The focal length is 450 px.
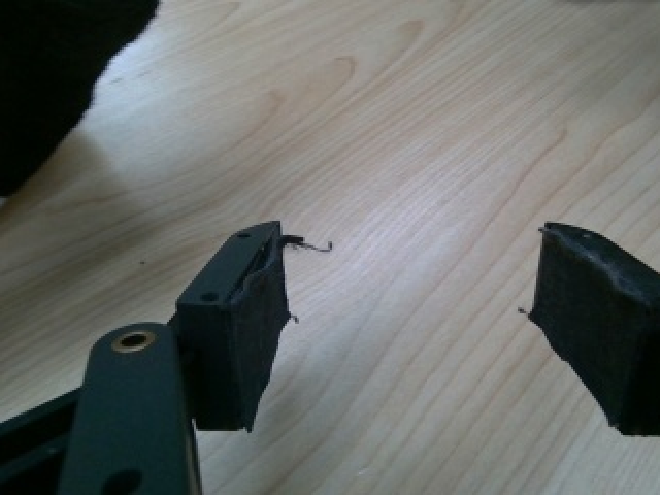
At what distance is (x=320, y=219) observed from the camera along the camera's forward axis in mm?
164

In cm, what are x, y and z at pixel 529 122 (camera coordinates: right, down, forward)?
(9.1, -5.7, 19.7)

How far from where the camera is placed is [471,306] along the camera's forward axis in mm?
151

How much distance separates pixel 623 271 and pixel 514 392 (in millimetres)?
76

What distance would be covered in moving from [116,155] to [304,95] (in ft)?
0.257

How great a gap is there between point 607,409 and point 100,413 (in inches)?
3.07

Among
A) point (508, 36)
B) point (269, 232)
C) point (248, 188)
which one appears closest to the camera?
point (269, 232)

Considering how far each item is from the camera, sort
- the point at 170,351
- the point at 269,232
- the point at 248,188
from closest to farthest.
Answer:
the point at 170,351 → the point at 269,232 → the point at 248,188

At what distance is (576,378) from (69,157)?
0.194 meters

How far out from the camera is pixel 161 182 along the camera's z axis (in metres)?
0.168

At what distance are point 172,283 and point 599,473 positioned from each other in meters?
0.144

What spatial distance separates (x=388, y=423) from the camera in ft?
0.428

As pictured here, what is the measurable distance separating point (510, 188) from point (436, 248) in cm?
4.6

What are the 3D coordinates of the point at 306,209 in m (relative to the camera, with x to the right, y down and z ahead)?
(-0.008, -0.014, 0.166)

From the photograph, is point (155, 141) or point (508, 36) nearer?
point (155, 141)

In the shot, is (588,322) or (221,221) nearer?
(588,322)

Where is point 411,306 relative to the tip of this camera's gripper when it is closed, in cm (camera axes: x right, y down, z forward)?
(0.8, 1.8, 3.9)

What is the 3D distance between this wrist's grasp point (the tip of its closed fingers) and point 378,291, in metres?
0.043

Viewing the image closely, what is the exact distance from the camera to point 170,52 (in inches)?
8.01

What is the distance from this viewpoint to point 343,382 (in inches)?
5.35

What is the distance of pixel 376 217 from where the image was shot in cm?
16.6

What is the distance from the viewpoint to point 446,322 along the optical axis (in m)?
0.147

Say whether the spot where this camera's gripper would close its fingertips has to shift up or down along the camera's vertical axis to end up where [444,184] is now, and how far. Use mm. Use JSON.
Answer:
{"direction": "up", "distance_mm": 27}

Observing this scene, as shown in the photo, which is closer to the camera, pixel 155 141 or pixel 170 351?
pixel 170 351

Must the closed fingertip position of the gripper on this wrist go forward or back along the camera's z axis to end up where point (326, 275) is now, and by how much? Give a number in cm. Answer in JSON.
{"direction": "forward", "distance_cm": 4.3}

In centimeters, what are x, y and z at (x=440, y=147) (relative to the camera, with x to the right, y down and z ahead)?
(4.7, -4.2, 18.6)

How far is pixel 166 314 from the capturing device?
0.471ft
